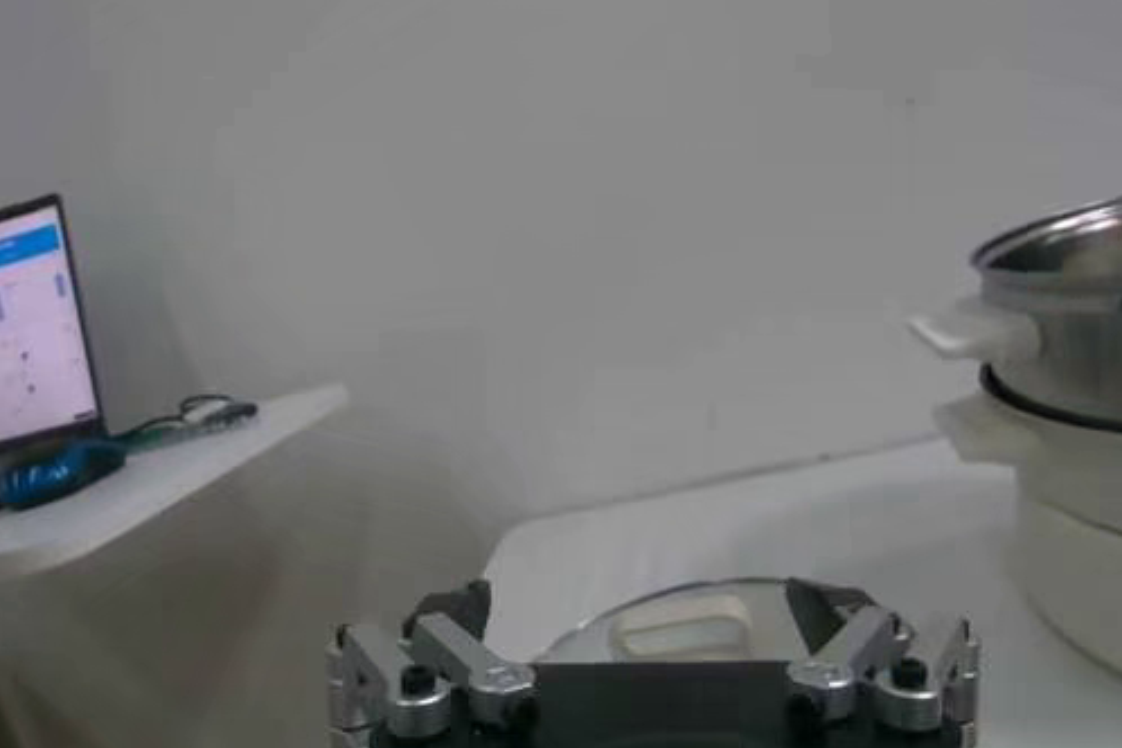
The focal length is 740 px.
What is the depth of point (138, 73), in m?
0.752
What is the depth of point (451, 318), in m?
0.781
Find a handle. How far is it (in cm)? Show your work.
Location: (983, 332)
Edges: (909, 328), (1037, 328)
Size in the image = 1037 - 909 = 128 px
Actual size ≈ 6.9 cm
Depth = focal length × actual size / size in the image = 740 × 6.9 / 128 = 39.9 cm
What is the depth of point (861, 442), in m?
0.763
